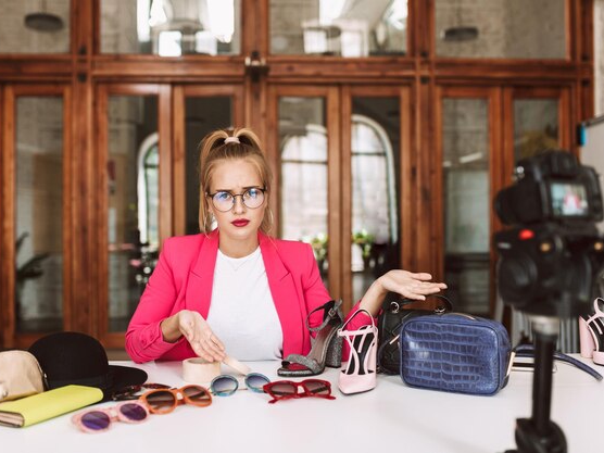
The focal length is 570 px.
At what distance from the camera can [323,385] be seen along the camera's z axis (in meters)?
1.26

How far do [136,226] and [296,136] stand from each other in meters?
1.40

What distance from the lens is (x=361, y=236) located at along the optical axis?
438 centimetres

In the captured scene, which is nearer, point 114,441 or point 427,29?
point 114,441

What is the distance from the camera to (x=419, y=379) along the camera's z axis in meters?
1.31

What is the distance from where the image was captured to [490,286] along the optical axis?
4427 mm

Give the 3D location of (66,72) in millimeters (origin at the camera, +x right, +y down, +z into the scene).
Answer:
(-1750, -1148, 4178)

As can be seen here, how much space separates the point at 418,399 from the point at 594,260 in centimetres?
61

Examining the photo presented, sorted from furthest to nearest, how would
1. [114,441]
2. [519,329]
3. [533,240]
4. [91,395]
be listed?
[519,329], [91,395], [114,441], [533,240]

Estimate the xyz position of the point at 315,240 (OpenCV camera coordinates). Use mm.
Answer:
(104, 109, 4358)

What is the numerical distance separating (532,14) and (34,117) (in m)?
3.95

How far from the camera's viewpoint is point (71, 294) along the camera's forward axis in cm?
417

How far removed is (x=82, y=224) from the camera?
165 inches

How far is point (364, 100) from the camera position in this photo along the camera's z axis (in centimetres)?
439

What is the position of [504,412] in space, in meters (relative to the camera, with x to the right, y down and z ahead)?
(0.41, 0.37, 1.15)

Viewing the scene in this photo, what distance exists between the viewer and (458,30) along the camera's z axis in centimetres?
443

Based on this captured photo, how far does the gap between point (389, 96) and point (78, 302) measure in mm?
2815

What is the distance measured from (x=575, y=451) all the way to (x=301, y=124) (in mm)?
3610

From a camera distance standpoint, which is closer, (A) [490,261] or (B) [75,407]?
(B) [75,407]

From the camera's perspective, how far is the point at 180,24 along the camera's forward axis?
169 inches

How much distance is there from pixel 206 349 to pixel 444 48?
3736 millimetres

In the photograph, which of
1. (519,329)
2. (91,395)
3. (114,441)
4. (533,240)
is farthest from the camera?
(519,329)
